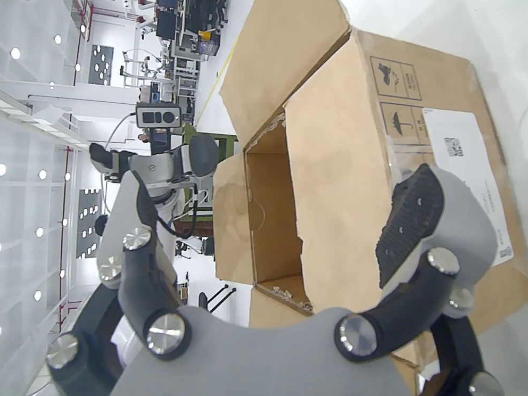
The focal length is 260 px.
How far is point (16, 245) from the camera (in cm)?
468.8
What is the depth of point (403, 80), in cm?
19.2
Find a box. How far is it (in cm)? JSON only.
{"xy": [336, 111], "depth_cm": 20.8}
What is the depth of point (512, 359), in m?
0.205
